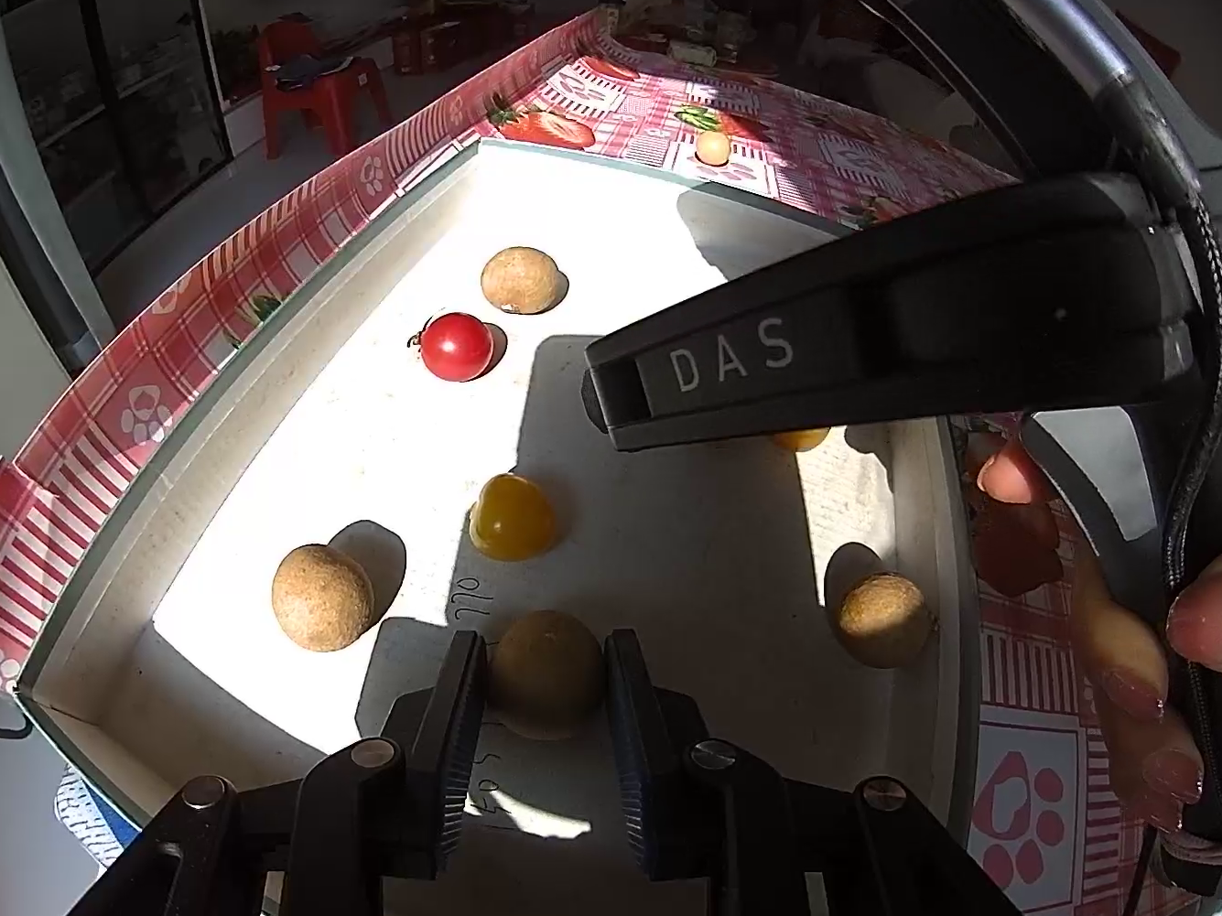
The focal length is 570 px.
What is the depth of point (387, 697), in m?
0.123
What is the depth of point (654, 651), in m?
0.132
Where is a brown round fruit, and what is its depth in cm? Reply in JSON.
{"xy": [547, 673], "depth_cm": 10.6}
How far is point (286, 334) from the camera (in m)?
0.158
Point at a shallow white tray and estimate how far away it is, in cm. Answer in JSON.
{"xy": [239, 417], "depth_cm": 14.8}
